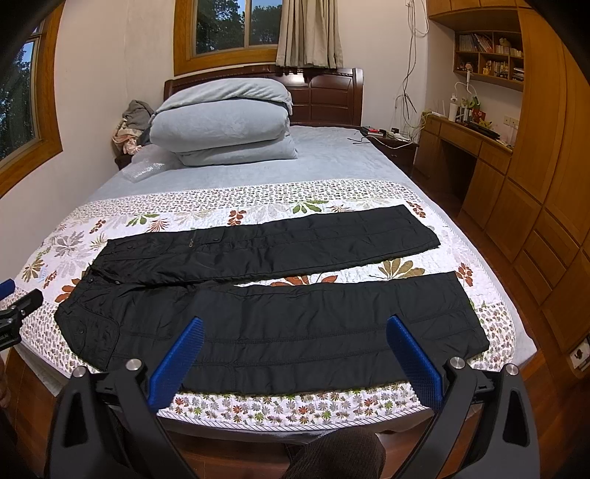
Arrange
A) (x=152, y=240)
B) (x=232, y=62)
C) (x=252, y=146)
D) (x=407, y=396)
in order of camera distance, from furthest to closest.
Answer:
(x=232, y=62) > (x=252, y=146) > (x=152, y=240) > (x=407, y=396)

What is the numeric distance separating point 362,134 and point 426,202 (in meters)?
1.210

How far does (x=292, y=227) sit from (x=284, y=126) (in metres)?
0.660

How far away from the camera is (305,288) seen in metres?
0.449

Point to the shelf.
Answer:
(490, 48)

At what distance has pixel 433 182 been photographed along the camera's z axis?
179.7cm

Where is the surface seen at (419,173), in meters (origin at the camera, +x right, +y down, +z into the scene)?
(1.236, -0.768, 1.915)

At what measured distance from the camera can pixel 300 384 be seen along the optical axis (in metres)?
0.310

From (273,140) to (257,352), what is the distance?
979mm

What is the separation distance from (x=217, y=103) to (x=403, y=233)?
1.016m

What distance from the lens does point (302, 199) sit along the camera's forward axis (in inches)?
29.39

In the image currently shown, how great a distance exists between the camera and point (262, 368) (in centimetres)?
32.9

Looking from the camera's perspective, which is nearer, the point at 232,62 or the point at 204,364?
the point at 204,364

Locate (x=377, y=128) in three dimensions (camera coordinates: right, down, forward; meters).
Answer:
(0.799, -1.188, 1.852)

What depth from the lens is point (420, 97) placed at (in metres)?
1.619

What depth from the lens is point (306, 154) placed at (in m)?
1.126

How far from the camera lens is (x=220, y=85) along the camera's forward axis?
889mm

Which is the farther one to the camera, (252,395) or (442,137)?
(442,137)
